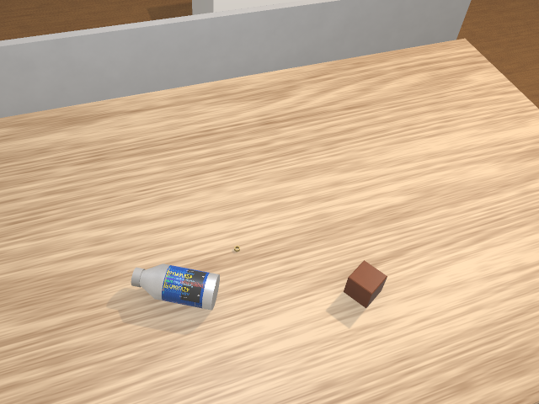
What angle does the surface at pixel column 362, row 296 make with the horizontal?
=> around 90 degrees
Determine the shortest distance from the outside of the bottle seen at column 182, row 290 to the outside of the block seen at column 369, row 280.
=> around 207 mm
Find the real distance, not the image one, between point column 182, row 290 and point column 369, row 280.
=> around 298 mm
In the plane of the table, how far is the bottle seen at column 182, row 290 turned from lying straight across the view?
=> around 10 degrees
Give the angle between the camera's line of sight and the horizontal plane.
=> around 49 degrees
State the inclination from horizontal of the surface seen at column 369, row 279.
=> around 0 degrees
